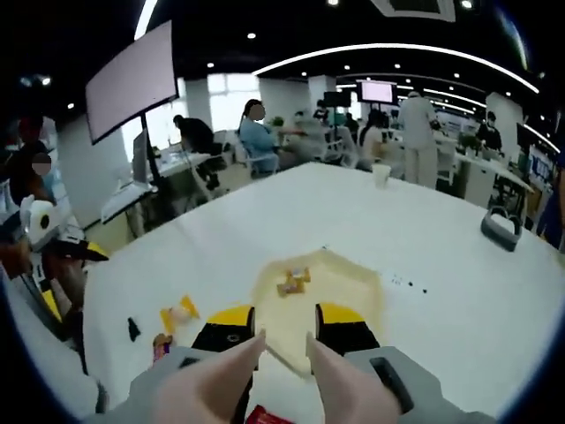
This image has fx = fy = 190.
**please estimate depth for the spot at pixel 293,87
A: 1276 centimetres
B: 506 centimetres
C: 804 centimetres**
B

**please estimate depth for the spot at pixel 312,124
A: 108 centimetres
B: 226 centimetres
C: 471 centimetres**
B

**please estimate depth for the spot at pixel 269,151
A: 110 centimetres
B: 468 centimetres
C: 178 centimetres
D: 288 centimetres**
C

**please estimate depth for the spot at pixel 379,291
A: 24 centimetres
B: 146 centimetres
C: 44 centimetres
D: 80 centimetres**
A

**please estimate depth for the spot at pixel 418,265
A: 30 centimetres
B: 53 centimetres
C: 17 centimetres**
A

